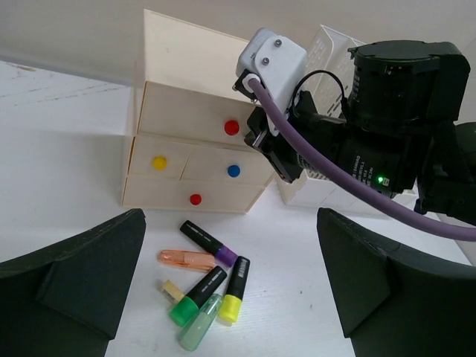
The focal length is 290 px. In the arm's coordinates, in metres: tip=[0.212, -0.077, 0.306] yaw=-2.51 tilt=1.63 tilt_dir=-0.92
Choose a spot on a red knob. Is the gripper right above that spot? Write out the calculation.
Red knob: at (232, 126)
Going straight down, the gripper lands at: (142, 349)
Error right in the image ≈ 0.035 m
Error up in the image ≈ 0.209 m
Image right, in the arm's axes = (cos(yaw), sin(yaw)) = (cos(-2.51), sin(-2.51)) = (-0.807, -0.590)
Image up, in the arm's axes = (-sin(yaw), cos(yaw)) = (0.590, -0.807)
Move = error right × image right + error up × image up = 0.035 × (-0.807, -0.590) + 0.209 × (0.590, -0.807) = (0.095, -0.189) m
Target = tip + move = (0.212, -0.077) + (0.095, -0.189) = (0.307, -0.266) m
Distance to move = √(0.095² + (-0.189)²) = 0.212 m
Lined up (within 0.02 m)? 0.212 ≥ 0.02, so no
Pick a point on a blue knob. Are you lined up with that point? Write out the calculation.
Blue knob: at (233, 170)
Going straight down, the gripper lands at: (142, 349)
Error right in the image ≈ 0.069 m
Error up in the image ≈ 0.218 m
Image right, in the arm's axes = (cos(yaw), sin(yaw)) = (cos(-2.51), sin(-2.51)) = (-0.807, -0.590)
Image up, in the arm's axes = (-sin(yaw), cos(yaw)) = (0.590, -0.807)
Move = error right × image right + error up × image up = 0.069 × (-0.807, -0.590) + 0.218 × (0.590, -0.807) = (0.073, -0.217) m
Target = tip + move = (0.212, -0.077) + (0.073, -0.217) = (0.285, -0.294) m
Distance to move = √(0.073² + (-0.217)²) = 0.229 m
Lined up (within 0.02 m)? 0.229 ≥ 0.02, so no
